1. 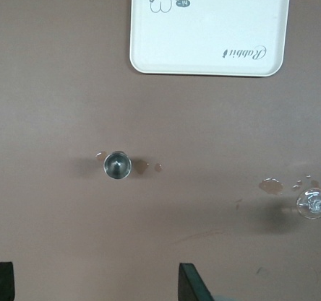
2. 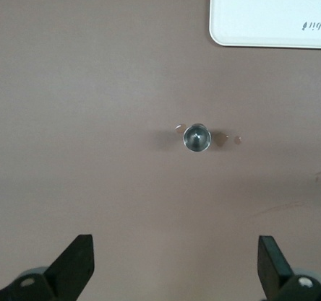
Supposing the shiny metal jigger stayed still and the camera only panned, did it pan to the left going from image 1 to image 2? Yes
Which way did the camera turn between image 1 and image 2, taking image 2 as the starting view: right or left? Right
